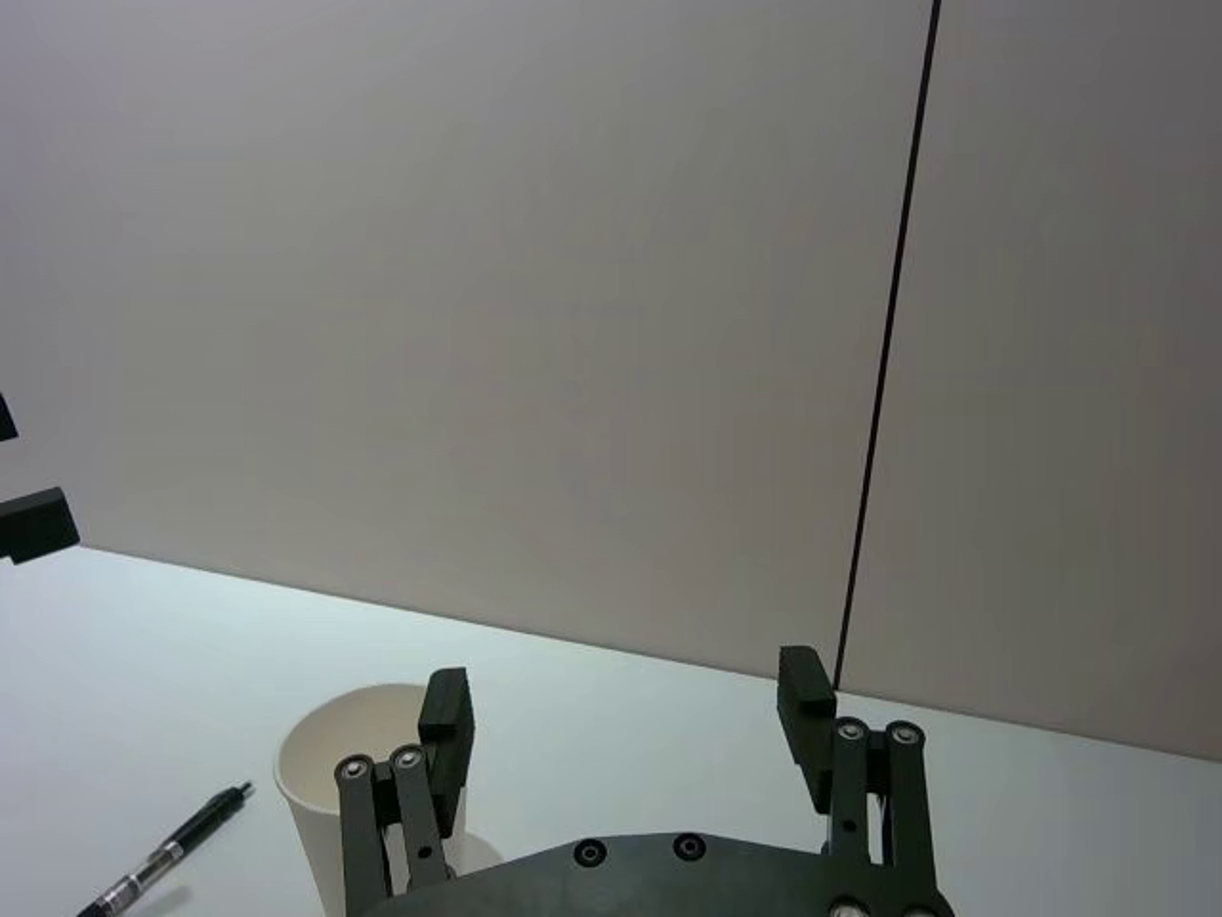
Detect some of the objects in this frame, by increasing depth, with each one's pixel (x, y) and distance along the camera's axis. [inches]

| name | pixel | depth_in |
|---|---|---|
| white cup | [375, 721] | 14.8 |
| black pen | [224, 805] | 17.4 |

